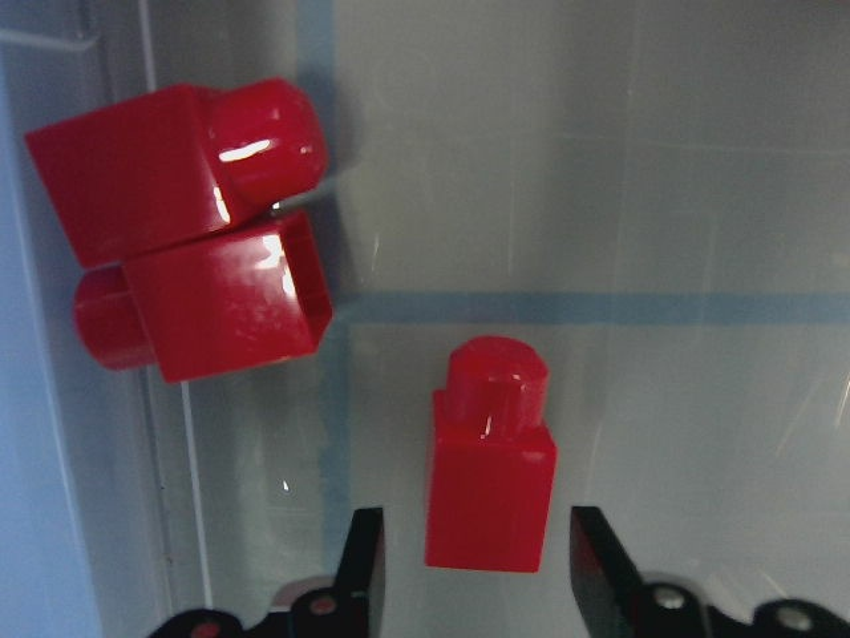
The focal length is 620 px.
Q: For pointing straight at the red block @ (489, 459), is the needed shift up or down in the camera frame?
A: Up, in the camera frame.
